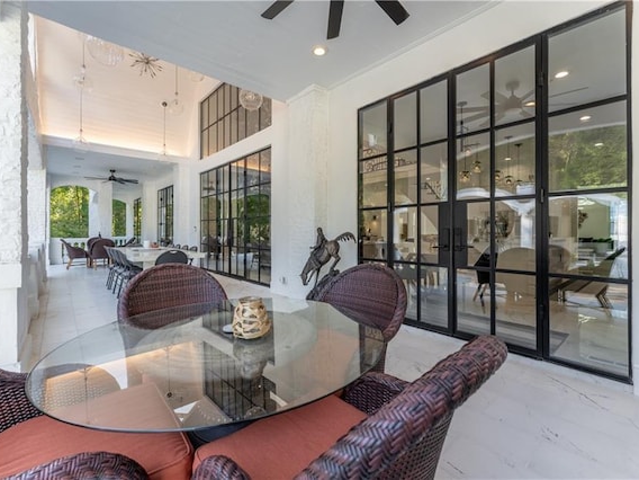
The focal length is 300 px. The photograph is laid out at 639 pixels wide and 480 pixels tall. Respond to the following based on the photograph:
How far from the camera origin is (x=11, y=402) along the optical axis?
1.00 meters

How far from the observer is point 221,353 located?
1.34m

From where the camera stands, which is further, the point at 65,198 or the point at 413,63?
the point at 65,198

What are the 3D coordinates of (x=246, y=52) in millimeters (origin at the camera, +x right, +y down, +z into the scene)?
(-893, -2293, 3689)

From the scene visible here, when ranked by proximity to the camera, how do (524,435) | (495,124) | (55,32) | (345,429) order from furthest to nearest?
(55,32) → (495,124) → (524,435) → (345,429)

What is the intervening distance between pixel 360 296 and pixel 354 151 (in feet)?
9.42

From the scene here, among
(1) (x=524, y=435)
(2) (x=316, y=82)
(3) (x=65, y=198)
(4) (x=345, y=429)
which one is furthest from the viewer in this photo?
(3) (x=65, y=198)

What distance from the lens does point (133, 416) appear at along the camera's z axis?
919 millimetres

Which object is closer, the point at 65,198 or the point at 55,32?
the point at 55,32

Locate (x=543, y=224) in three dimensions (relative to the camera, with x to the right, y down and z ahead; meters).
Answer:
(1.94, -0.13, 2.71)

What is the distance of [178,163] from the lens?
28.8 feet

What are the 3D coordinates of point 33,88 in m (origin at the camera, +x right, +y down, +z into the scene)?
(-4.73, -2.50, 4.86)

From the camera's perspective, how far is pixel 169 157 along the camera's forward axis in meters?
8.57

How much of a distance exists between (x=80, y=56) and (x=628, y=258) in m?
9.89

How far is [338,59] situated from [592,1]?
2.41 metres

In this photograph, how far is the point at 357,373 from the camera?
1.17 metres

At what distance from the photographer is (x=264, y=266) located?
20.4 ft

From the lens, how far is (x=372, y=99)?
4.09 meters

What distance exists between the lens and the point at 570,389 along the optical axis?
2301 millimetres

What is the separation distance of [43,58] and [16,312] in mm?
7236

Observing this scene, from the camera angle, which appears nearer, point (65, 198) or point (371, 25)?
point (371, 25)

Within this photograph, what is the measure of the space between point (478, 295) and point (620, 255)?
1137 mm

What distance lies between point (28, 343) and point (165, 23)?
341 centimetres
